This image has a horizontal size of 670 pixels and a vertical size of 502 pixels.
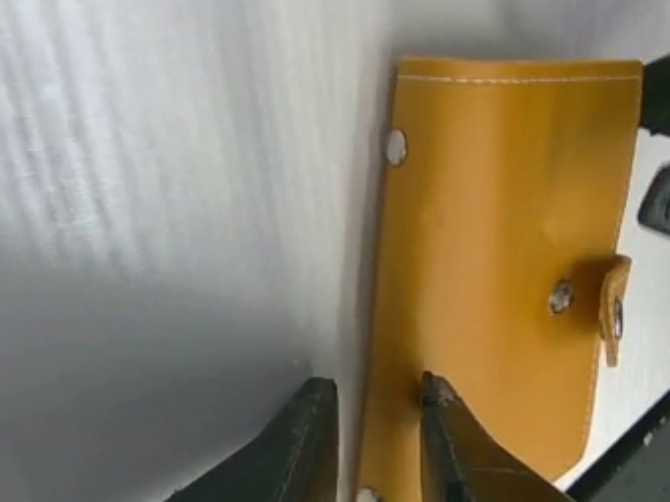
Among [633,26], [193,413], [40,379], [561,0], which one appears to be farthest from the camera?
[633,26]

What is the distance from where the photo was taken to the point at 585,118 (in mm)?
159

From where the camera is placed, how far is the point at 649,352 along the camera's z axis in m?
0.268

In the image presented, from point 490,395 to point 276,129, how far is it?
7.5 centimetres

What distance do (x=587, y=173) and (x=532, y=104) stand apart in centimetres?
2.9

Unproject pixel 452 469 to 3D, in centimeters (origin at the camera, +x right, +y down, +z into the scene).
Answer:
(1.5, 2.7, 9.5)

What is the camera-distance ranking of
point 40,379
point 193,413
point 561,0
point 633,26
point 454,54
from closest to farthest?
point 40,379, point 193,413, point 454,54, point 561,0, point 633,26

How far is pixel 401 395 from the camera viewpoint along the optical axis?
15.2cm

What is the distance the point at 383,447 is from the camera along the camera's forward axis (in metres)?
0.155

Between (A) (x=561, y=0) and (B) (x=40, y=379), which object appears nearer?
(B) (x=40, y=379)

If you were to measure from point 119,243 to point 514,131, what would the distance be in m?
0.074

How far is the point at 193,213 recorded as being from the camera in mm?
120

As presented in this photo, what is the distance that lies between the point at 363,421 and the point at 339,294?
0.030 meters

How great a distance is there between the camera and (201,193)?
0.120m

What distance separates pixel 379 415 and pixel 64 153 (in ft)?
0.267

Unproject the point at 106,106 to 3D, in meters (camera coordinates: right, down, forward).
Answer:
(-0.031, -0.019, 0.106)

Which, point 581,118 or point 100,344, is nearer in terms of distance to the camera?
point 100,344

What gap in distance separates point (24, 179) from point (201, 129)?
0.089ft

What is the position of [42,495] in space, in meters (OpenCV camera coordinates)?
(-0.043, 0.036, 0.113)

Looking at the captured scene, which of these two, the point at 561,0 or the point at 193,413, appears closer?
the point at 193,413

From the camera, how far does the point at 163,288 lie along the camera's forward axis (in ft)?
0.391

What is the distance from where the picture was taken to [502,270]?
153mm

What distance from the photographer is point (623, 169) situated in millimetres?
176
